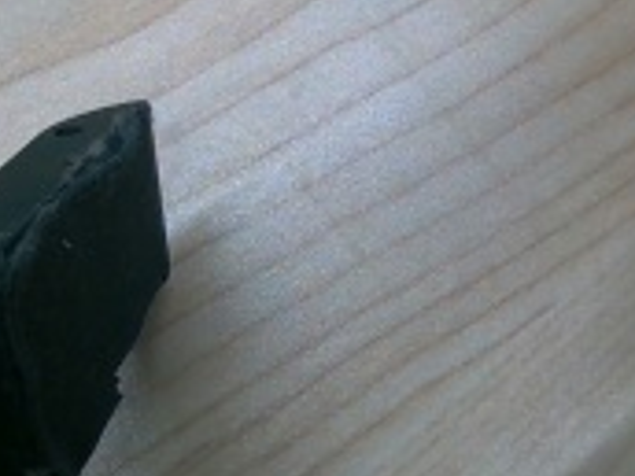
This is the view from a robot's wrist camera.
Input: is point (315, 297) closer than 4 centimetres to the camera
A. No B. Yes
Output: A
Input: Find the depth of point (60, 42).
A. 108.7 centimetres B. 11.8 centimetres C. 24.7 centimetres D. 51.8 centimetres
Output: B
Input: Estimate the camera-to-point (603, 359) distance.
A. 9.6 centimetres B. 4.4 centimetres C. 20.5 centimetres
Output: A
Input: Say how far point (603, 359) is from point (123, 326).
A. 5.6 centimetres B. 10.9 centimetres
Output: A
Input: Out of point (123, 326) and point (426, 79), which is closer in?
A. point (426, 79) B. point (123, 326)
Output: B
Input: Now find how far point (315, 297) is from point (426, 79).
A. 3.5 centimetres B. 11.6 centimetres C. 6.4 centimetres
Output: A
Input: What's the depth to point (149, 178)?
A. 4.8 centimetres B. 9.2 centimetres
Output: B
